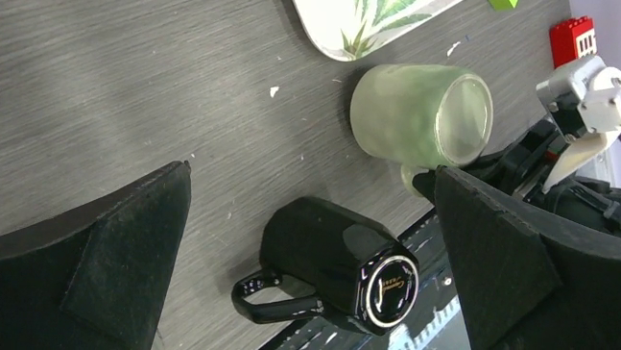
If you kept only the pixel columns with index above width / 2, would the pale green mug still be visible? yes
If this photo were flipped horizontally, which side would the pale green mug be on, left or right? left
